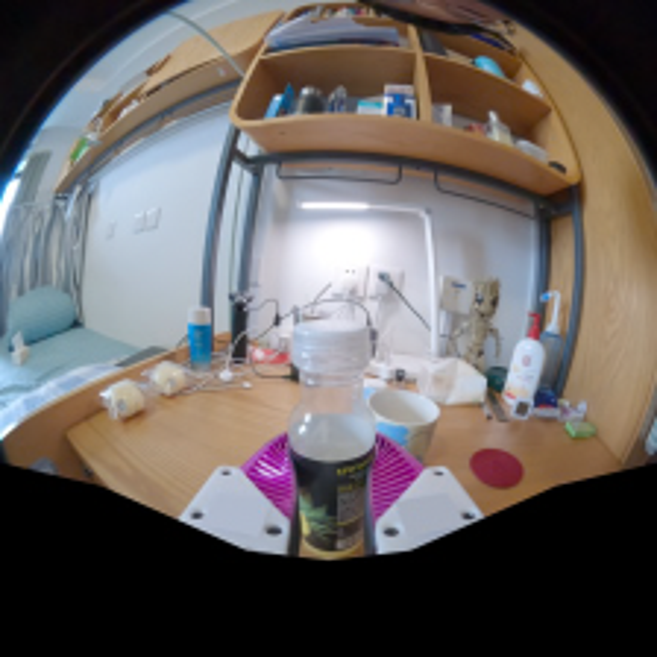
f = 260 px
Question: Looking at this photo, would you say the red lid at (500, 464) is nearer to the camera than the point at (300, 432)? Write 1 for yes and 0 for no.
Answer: 0

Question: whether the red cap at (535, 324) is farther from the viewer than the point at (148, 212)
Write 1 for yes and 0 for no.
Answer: 0

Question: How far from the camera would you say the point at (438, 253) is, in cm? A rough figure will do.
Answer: It's 62cm away.

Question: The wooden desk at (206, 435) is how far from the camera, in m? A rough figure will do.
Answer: Its depth is about 0.28m.

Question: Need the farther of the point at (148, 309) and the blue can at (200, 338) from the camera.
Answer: The point at (148, 309) is deeper.

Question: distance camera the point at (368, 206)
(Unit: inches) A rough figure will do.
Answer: About 22in.

